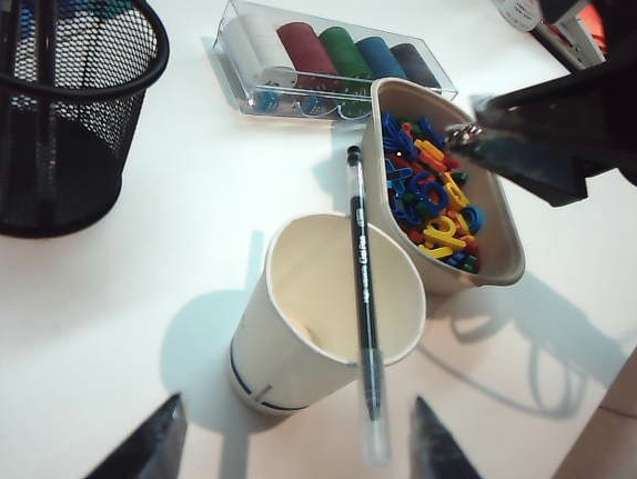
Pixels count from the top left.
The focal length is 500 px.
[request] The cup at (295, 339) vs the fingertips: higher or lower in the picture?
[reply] In the picture, the cup at (295, 339) appears higher than the fingertips.
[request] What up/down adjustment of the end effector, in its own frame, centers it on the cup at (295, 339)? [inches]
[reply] It's 1.9 inches down in the gripper's frame.
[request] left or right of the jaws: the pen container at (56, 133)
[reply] For the pen container at (56, 133), it's left.
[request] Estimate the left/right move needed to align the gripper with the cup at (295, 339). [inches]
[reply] 0.4 inches left or so.
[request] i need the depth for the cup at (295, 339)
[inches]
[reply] 7.1 inches.
